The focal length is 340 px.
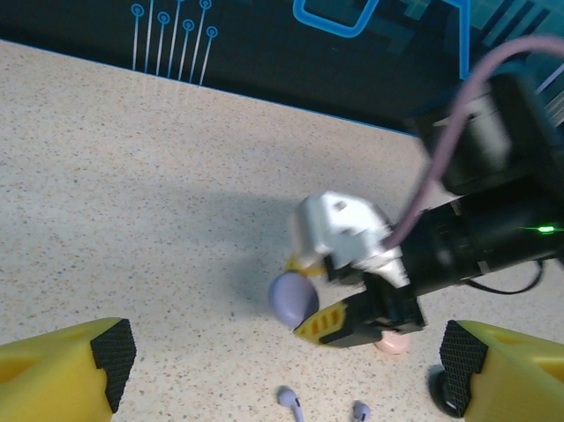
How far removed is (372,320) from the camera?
0.23 metres

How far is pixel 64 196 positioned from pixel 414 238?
359mm

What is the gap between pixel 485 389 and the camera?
0.07 metres

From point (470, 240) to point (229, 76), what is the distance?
519 mm

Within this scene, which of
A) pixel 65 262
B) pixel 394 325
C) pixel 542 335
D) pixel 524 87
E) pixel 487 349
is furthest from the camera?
pixel 542 335

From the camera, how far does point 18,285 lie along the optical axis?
30.6 centimetres

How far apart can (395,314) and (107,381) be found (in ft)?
0.65

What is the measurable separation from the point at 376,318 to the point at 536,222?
0.12 m

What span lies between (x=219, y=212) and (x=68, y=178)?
6.92 inches

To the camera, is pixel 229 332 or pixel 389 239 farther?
pixel 229 332

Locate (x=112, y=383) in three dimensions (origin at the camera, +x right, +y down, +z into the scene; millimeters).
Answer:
(-40, 41, 80)

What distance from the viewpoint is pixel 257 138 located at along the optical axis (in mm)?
557

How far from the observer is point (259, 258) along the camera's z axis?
0.42m

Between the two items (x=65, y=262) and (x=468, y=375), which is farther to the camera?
(x=65, y=262)

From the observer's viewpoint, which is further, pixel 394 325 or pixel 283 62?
pixel 283 62

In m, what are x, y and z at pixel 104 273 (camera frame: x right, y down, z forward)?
(-0.176, 0.062, 0.339)

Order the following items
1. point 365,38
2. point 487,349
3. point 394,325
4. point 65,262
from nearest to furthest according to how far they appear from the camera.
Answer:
point 487,349 < point 394,325 < point 65,262 < point 365,38

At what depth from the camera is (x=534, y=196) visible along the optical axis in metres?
0.21

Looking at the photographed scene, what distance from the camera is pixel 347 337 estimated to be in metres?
0.25

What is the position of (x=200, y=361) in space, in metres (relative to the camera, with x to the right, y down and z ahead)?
(-0.076, 0.142, 0.322)

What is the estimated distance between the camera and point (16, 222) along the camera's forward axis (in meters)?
0.34

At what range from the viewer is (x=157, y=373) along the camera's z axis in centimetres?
30.2

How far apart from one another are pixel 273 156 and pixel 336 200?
1.108ft
